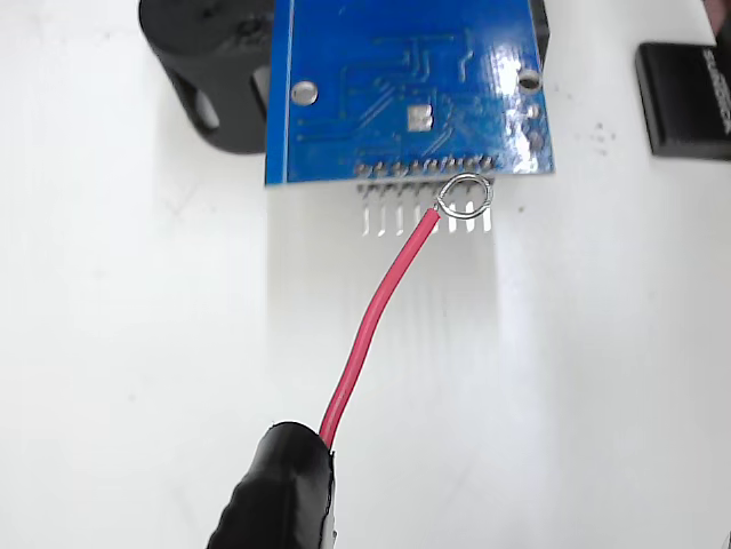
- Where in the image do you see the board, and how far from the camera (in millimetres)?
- (399, 81), 242mm
